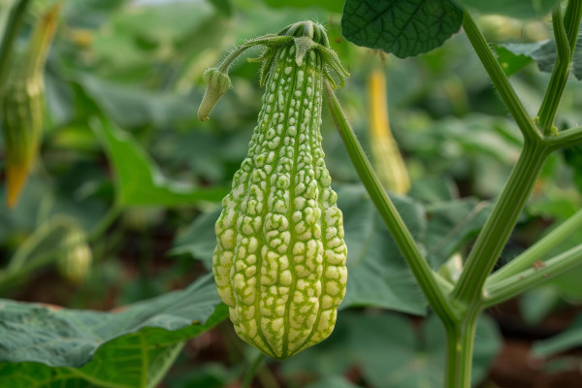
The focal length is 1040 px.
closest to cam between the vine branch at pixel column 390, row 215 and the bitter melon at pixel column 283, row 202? the bitter melon
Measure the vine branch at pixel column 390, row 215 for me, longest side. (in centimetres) roughly 14 cm
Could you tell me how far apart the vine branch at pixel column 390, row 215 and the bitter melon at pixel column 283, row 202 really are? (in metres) roughly 0.09 m
